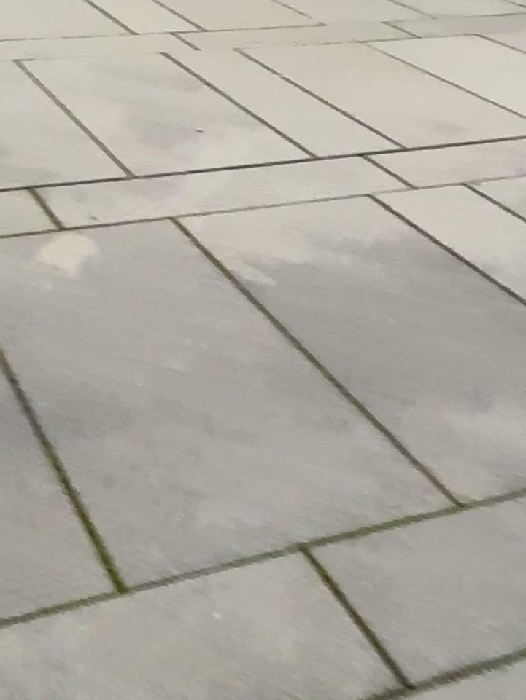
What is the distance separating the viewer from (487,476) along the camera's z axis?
8.37ft

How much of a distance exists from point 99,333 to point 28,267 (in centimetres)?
46

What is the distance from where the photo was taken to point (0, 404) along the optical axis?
8.83ft

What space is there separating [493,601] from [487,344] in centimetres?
104

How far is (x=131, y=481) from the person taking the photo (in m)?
2.45

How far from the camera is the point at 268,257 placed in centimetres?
352

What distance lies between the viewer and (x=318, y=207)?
153 inches

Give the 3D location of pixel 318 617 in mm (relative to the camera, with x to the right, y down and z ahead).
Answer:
(98, 478, 2107)

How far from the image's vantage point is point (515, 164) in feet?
14.4

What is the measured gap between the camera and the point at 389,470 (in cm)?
255

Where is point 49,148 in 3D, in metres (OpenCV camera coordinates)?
(-0.79, -0.75, 4.26)

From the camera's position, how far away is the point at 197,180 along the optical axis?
406cm

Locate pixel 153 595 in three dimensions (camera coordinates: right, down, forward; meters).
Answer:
(-0.20, 0.45, 2.14)

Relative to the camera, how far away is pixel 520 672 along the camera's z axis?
202 centimetres
